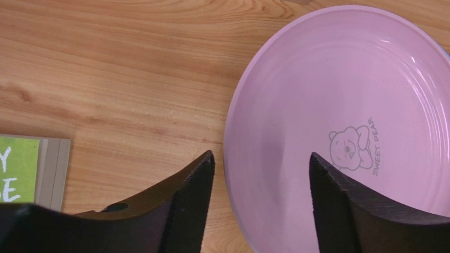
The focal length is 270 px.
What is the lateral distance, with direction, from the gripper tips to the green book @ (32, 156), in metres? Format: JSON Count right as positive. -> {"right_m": -0.157}
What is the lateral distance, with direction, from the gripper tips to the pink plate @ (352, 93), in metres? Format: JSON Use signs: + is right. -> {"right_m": 0.069}
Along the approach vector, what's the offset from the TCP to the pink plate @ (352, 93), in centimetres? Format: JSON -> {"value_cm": 6.8}
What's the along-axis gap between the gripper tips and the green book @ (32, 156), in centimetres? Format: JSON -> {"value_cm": 1.6}
